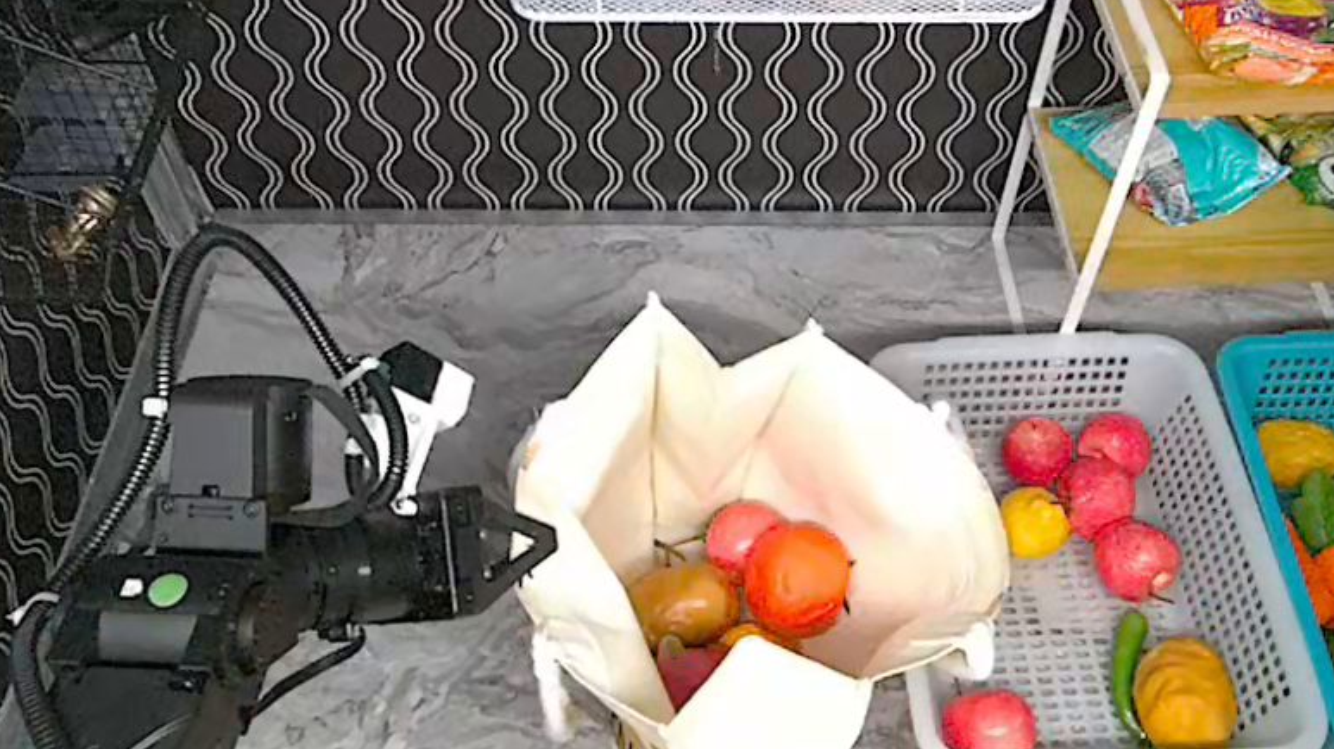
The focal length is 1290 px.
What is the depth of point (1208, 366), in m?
0.992
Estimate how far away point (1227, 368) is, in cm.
99.1
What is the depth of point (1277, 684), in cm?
84.8
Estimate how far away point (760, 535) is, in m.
0.920
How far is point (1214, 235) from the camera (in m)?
0.999
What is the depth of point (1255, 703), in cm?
87.1
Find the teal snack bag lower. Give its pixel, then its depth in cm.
(1174, 171), 101.0 cm
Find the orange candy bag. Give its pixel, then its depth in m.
(1267, 9), 0.832 m
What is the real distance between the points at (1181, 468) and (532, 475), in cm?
51.6
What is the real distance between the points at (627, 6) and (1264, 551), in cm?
59.1
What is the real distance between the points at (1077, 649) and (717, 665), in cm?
40.9
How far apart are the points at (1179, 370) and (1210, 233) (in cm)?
10.8
